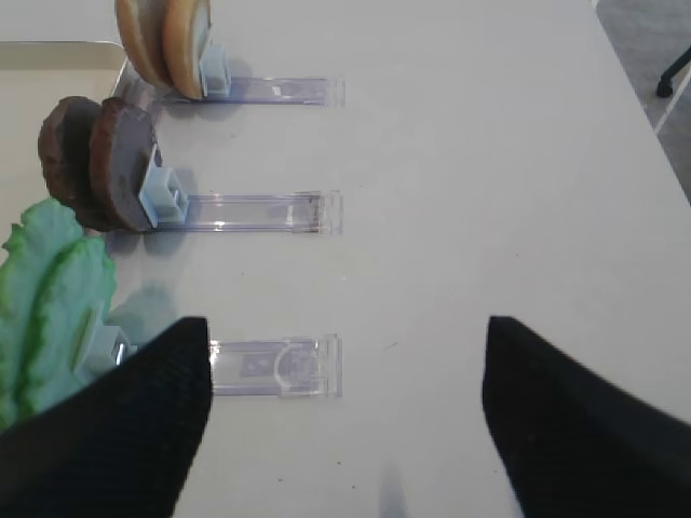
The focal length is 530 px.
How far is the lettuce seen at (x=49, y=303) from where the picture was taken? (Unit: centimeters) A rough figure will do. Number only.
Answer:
24
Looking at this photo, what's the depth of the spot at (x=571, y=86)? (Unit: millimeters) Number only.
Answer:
500
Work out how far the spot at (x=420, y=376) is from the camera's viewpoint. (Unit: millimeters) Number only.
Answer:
332
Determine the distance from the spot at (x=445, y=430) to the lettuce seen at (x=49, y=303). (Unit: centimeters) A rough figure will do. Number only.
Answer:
22
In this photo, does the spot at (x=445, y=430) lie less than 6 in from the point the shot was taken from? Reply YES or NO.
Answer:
NO
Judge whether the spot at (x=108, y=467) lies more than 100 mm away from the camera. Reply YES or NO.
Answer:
NO
